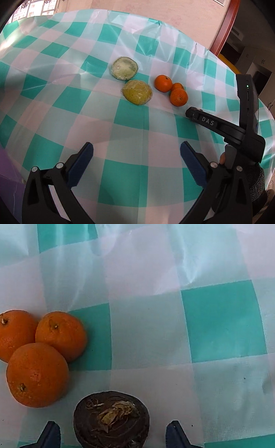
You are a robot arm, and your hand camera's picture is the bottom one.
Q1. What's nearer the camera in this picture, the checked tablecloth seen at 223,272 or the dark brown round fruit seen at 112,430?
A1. dark brown round fruit

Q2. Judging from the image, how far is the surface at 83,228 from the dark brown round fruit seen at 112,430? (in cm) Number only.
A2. 16

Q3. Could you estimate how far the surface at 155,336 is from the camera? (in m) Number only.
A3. 0.17

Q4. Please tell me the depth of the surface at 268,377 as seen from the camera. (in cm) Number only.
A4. 14

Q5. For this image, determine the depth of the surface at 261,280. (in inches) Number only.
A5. 6

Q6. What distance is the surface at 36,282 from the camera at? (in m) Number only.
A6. 0.19

